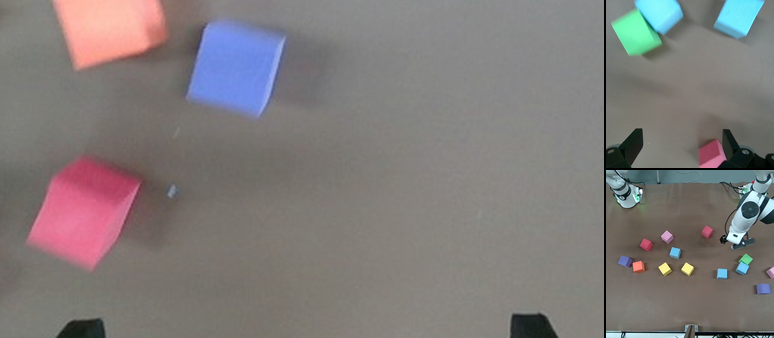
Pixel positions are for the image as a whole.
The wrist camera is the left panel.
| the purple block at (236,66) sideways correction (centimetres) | 8 left |
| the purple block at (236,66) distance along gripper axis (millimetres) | 389 |
